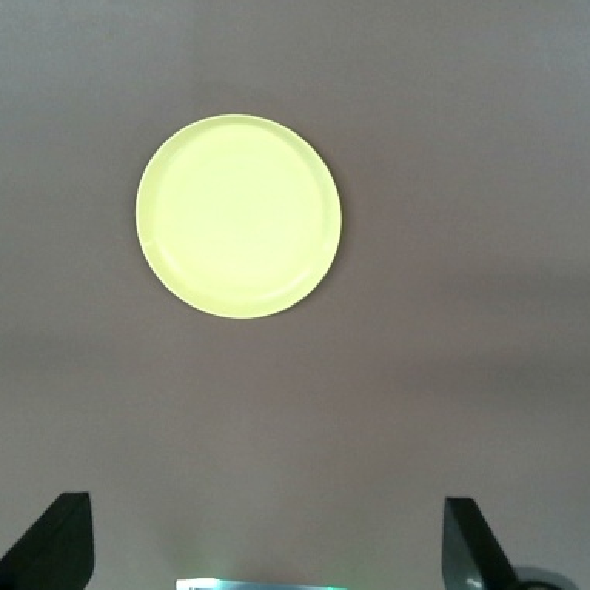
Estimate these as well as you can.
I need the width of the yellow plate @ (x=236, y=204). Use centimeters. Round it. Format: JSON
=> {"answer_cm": 19}
